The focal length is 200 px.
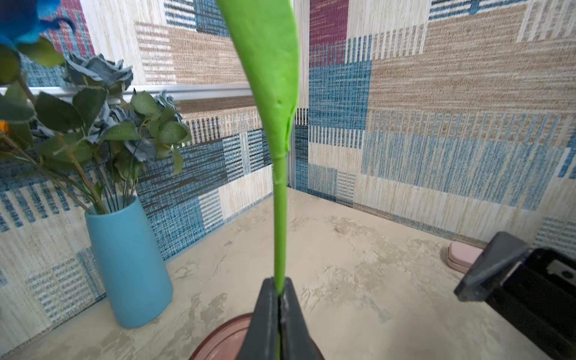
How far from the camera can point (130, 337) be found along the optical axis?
1.171ft

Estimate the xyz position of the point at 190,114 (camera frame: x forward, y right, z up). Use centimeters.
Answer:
(53.1, -22.8, 14.5)

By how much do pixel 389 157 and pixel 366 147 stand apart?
0.076 meters

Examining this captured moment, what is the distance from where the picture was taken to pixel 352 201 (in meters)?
0.768

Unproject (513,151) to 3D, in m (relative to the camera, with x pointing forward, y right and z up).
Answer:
(0.460, 0.542, 0.047)

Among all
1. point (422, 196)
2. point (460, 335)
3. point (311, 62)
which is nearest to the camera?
point (460, 335)

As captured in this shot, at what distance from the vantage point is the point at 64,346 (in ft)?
1.141

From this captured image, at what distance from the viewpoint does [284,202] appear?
7.1 cm

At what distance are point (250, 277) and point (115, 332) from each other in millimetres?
253

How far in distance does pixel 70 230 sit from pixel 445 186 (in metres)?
0.897

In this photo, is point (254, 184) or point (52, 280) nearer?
point (52, 280)

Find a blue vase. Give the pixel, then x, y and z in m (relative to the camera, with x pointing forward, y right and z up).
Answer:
(131, 265), at (0.333, -0.240, -0.142)

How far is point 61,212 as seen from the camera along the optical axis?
0.380m

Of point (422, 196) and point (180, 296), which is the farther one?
point (422, 196)

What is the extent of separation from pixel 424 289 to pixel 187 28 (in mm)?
752

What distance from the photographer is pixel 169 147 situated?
338 millimetres

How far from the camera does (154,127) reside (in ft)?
0.990

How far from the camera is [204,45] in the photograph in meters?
0.513
